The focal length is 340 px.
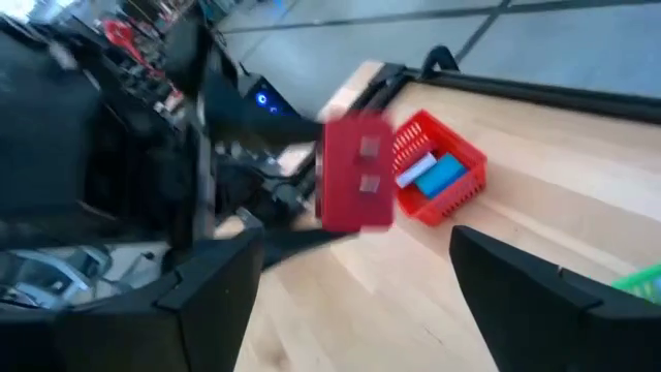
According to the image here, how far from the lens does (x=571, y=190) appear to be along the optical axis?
0.359m

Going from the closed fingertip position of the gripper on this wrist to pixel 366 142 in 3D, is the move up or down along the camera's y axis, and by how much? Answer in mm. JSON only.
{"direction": "up", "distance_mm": 36}

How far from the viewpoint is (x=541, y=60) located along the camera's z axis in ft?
5.274

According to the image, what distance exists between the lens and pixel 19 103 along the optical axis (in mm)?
119

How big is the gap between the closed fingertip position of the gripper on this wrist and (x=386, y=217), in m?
0.042

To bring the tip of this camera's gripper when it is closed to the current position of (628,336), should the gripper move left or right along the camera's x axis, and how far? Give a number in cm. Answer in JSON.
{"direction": "right", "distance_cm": 3.5}

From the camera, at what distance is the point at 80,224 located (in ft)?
0.536

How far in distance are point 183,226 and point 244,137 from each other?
0.057 m

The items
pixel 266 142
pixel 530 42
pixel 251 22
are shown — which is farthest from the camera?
pixel 251 22

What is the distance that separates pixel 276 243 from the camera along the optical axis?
0.538 feet

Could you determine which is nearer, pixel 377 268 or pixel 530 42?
pixel 377 268

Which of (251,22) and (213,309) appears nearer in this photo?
(213,309)

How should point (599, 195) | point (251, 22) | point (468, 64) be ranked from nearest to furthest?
1. point (599, 195)
2. point (468, 64)
3. point (251, 22)

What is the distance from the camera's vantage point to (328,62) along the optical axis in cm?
310.0

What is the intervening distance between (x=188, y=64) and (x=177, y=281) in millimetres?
146

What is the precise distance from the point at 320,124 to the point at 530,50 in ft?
6.335

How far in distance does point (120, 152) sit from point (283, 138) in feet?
0.261

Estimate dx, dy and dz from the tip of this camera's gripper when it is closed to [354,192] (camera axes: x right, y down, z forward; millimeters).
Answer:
(1, -15, 36)

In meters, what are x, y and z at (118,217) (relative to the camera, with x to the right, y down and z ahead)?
(-0.100, 0.016, 0.158)

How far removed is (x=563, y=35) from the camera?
1.608 meters

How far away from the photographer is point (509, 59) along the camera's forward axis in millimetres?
1736

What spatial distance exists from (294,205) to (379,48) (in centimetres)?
235.9

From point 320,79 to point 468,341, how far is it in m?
2.891

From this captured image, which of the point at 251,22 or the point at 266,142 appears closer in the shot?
the point at 266,142

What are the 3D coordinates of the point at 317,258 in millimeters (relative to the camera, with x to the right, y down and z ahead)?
(-18, 120, 537)

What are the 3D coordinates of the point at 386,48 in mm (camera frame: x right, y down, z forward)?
(446, -1048, 2588)

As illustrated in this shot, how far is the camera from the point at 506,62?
1742 mm
